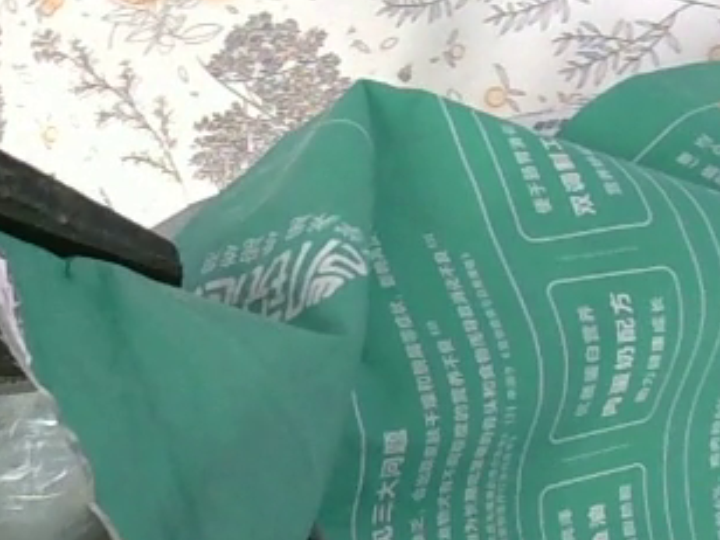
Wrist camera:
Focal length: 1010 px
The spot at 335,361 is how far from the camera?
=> That's 118 mm.
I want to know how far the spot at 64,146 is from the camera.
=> Maybe 505 mm.
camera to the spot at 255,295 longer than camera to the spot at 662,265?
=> no
